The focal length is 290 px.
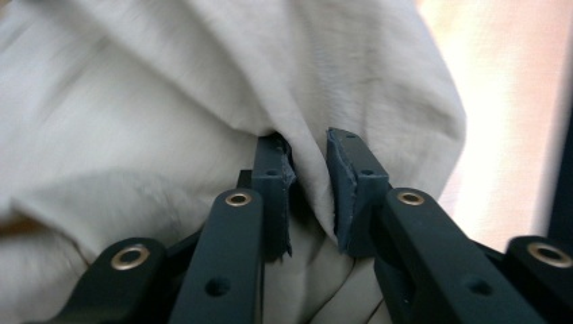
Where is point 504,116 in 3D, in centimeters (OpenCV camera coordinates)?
(9.9, -2.1, 13.3)

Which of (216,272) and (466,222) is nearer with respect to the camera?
(216,272)

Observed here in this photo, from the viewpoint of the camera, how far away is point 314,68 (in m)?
0.111

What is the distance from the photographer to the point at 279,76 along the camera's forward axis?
0.352 feet

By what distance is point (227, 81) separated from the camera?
0.109 meters

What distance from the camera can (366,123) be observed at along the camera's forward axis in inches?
4.16

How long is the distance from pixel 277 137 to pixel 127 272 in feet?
0.209

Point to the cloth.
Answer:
(203,101)

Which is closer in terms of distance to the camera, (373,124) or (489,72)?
(373,124)

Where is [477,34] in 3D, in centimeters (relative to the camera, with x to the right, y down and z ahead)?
(9.3, -6.2, 14.1)

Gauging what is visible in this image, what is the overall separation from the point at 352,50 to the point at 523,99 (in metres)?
0.088

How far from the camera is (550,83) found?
0.136 meters

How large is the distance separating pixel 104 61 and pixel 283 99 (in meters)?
0.074

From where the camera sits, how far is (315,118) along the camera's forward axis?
0.353ft

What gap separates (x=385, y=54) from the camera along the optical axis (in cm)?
10.8

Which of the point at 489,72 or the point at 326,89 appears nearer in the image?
the point at 326,89

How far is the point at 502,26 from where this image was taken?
0.142 metres

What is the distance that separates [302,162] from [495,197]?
93mm
